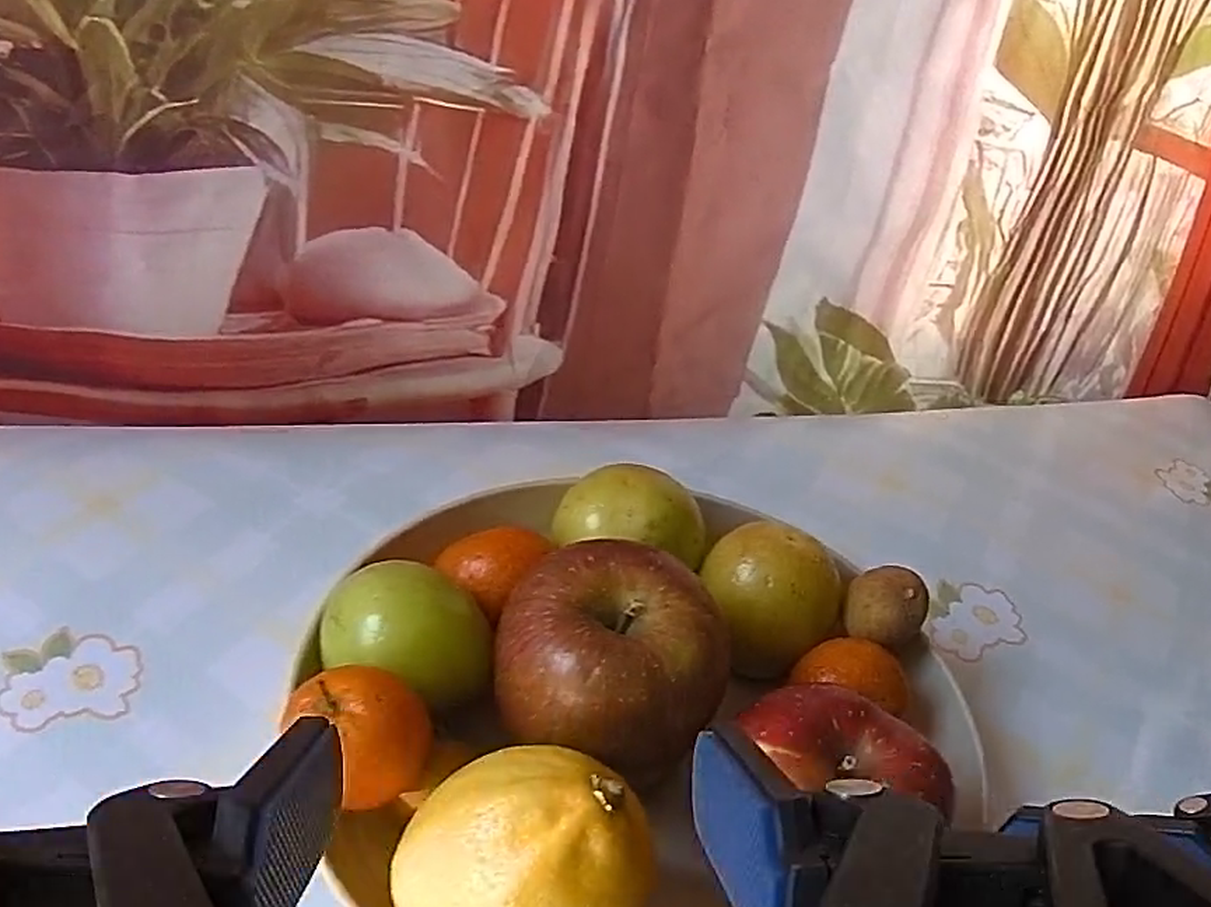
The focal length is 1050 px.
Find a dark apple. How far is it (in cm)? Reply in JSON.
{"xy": [608, 636], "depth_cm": 24.9}
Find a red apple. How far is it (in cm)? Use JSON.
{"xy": [818, 731], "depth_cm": 23.2}
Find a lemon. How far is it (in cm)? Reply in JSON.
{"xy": [522, 864], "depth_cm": 19.8}
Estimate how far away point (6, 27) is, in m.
0.353
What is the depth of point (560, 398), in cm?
54.4
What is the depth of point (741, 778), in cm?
12.1
